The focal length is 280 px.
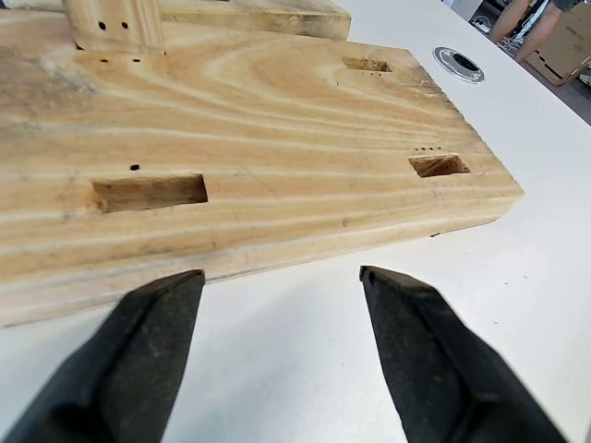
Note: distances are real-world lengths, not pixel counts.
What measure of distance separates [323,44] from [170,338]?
0.213 metres

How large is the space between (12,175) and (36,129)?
0.023 metres

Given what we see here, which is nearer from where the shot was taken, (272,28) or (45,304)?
(45,304)

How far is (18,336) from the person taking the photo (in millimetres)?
100

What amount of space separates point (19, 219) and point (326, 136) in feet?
0.439

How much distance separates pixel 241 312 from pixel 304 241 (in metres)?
0.042

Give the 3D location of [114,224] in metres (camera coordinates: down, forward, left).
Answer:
(-0.006, 0.100, 0.063)

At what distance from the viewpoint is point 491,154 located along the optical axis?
187 mm

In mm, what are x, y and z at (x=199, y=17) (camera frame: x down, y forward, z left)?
(-138, 171, 57)

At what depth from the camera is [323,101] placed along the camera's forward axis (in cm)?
16.6

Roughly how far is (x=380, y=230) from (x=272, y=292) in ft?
0.203

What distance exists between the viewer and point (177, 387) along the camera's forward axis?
0.079m

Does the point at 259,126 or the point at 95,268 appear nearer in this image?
the point at 95,268

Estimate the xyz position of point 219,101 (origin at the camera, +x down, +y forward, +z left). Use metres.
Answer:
(-0.071, 0.141, 0.037)

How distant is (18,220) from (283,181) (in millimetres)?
96

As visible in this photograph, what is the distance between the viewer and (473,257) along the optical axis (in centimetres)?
17.8

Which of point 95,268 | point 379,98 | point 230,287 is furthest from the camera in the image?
point 379,98

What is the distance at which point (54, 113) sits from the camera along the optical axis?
113 mm

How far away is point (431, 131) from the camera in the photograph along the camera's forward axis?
18.2cm

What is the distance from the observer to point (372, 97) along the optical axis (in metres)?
0.183

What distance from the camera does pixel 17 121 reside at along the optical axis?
108 millimetres

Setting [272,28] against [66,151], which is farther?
[272,28]

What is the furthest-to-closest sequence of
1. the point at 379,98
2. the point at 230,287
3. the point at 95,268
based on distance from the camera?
the point at 379,98, the point at 230,287, the point at 95,268
